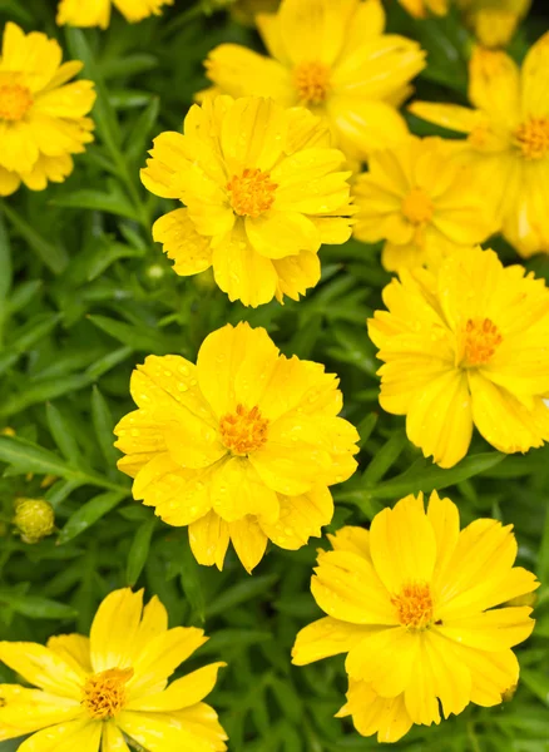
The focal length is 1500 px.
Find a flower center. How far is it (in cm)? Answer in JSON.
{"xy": [105, 692], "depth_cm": 32.5}
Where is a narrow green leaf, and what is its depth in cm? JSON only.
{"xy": [103, 426], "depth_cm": 35.0}
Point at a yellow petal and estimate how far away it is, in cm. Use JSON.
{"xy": [402, 544], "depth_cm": 32.9}
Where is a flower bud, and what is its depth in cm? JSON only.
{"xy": [34, 519], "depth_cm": 33.1}
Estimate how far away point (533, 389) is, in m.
0.341
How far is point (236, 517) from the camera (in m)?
0.307
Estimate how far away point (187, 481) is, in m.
0.316
